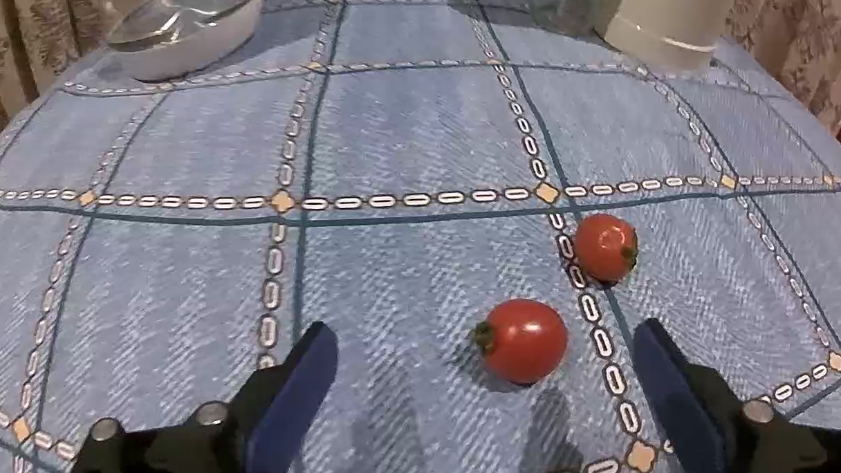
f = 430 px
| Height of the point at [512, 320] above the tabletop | 23 mm |
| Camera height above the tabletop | 144 mm |
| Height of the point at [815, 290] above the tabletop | 0 mm |
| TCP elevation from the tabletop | 25 mm |
